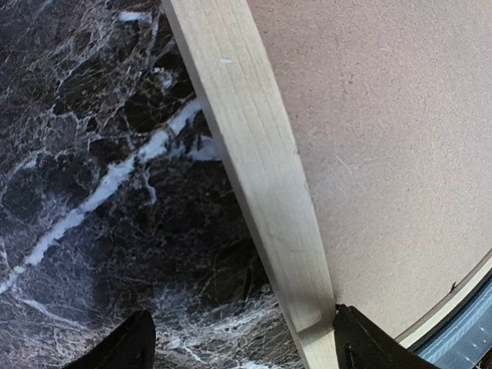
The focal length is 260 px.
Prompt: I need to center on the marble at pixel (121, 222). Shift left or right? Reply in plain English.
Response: left

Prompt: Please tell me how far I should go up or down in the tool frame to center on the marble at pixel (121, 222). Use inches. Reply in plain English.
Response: Should be 1.5 in up.

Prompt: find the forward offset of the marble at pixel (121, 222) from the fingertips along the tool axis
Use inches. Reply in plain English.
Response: 0.5 in in the pointing direction.

